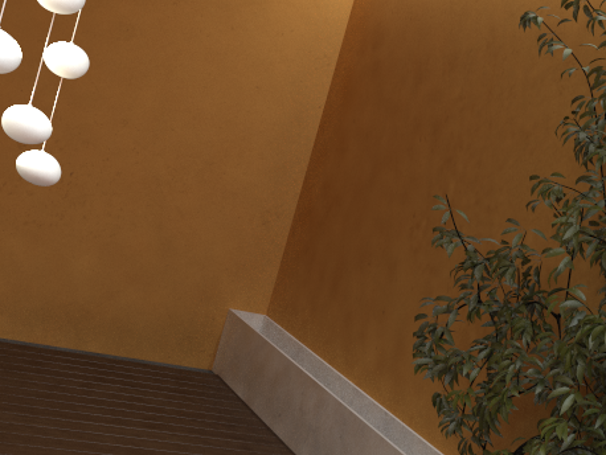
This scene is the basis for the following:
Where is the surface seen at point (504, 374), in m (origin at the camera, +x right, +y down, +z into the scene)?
(0.70, 0.51, 4.05)

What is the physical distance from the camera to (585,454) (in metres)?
3.86

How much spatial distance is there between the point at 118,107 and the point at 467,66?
7.05 feet

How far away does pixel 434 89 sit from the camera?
19.9ft

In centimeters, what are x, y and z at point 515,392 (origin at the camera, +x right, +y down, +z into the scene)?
(73, 57, 400)

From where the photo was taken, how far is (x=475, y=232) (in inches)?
214

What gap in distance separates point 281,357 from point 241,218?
1112mm

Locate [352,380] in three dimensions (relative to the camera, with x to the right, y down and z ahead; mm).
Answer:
(265, 804, 6224)

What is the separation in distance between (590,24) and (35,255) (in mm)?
3505

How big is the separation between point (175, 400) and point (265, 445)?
658mm

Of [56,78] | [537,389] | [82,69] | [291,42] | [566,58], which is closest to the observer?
[82,69]

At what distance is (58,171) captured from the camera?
6.84ft

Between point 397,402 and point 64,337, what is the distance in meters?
2.24

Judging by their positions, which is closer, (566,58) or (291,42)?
(566,58)

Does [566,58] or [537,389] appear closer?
[537,389]

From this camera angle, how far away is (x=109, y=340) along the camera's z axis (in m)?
7.11

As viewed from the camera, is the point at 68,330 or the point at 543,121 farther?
the point at 68,330

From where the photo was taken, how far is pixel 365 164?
6.61 m

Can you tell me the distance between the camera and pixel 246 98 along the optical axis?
7110 millimetres

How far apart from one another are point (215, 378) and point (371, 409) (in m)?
1.49

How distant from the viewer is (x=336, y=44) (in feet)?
23.8

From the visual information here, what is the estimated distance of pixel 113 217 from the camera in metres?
6.97

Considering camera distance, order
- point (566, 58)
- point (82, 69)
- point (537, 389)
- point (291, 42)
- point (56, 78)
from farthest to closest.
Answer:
point (291, 42)
point (56, 78)
point (566, 58)
point (537, 389)
point (82, 69)
